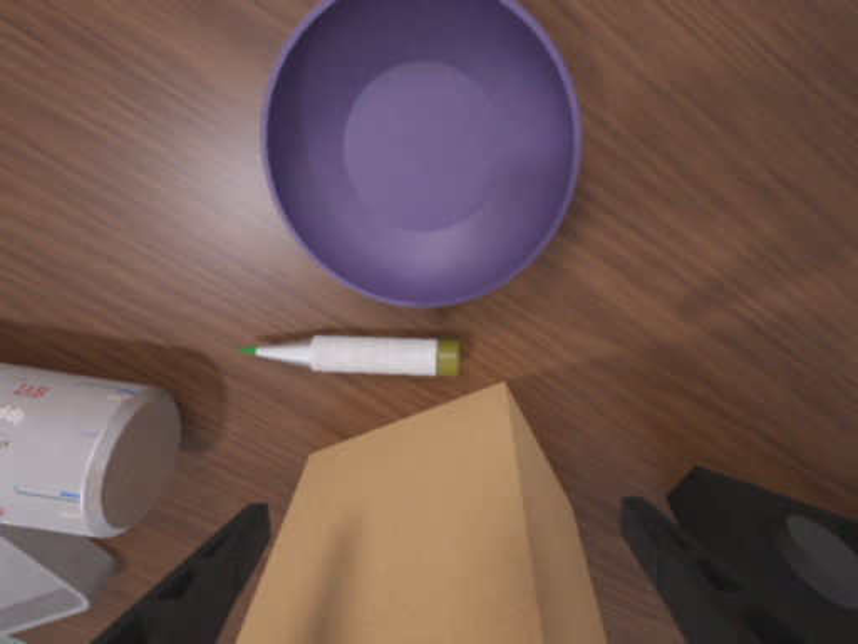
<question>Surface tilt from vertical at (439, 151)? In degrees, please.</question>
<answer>90 degrees.</answer>
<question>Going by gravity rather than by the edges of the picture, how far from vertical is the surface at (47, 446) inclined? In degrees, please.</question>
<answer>41 degrees.</answer>
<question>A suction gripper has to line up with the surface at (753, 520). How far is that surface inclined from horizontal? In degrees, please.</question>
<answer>90 degrees.</answer>
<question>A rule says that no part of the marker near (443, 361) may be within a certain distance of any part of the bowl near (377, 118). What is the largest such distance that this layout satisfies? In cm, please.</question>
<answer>3 centimeters.</answer>
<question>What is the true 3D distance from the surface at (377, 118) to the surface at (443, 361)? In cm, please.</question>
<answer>10 centimeters.</answer>
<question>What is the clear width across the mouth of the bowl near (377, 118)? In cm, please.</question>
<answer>10 centimeters.</answer>
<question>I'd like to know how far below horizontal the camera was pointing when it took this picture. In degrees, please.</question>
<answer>61 degrees.</answer>
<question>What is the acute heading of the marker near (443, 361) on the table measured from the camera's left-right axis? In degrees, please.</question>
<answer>0 degrees.</answer>
